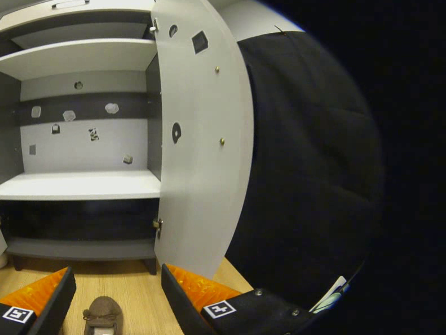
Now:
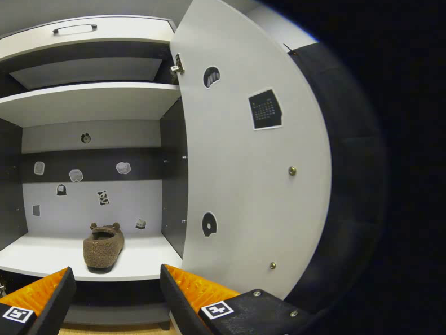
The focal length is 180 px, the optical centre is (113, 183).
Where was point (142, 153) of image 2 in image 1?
[129, 95]
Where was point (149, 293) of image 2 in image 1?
[135, 227]
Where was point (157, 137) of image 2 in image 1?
[143, 84]
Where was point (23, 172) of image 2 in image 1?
[21, 117]
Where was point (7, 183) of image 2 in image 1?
[7, 127]
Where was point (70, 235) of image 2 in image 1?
[63, 170]
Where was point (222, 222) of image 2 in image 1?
[184, 124]
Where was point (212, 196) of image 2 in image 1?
[176, 108]
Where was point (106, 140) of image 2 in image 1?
[96, 88]
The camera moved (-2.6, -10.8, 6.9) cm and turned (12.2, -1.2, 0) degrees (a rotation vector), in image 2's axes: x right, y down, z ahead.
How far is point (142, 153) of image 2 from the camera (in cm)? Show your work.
Same point in image 1: (129, 95)
Lens distortion: too large to triangulate
Depth by eye ~ 60.1 cm
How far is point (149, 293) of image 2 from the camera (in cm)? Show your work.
Same point in image 1: (135, 227)
Lens distortion: too large to triangulate
Depth by eye ~ 49.9 cm
